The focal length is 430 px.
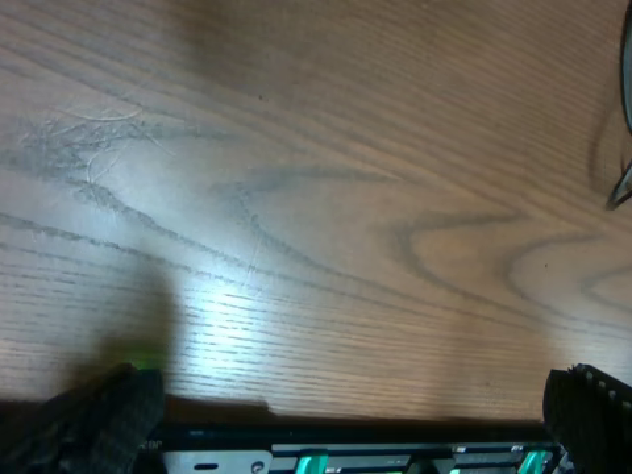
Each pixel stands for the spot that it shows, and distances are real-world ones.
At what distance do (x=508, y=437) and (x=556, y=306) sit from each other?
0.143 m

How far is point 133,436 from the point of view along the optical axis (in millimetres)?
96

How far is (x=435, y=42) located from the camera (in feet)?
0.788

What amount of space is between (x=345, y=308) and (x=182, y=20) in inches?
7.83

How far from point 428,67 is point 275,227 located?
0.430 ft

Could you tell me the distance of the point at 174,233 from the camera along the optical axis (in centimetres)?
25.3

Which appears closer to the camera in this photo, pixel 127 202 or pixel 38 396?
pixel 127 202

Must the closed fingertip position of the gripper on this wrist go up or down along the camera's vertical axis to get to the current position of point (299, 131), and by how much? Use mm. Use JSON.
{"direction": "up", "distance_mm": 94}

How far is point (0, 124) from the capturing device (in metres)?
0.214

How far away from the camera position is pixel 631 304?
0.376 metres

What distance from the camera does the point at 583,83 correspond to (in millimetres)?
272

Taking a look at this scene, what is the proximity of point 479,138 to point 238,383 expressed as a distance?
0.774ft

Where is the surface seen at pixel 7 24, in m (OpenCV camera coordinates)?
(-0.134, -0.093, 0.199)

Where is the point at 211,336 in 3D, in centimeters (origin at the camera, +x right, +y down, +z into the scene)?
(-6.8, 6.5, 28.6)

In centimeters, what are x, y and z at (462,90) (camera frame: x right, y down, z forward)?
(9.1, -9.1, 25.6)

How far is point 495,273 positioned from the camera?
12.64 inches

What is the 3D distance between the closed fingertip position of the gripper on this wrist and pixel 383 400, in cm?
27.9

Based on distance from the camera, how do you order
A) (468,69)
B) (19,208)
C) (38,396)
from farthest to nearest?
(38,396) → (468,69) → (19,208)

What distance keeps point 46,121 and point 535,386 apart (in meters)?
0.430

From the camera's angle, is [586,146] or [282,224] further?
[586,146]

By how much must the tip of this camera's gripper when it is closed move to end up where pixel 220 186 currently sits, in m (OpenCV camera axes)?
(-0.061, -0.063, 0.153)

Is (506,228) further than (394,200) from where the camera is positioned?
Yes

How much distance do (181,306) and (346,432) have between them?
0.570ft

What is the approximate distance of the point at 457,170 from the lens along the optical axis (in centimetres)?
27.7

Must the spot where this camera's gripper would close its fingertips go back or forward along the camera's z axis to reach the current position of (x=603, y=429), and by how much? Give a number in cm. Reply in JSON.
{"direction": "back", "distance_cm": 1.8}

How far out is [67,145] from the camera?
223 mm

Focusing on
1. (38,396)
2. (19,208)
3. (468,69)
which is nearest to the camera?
(19,208)
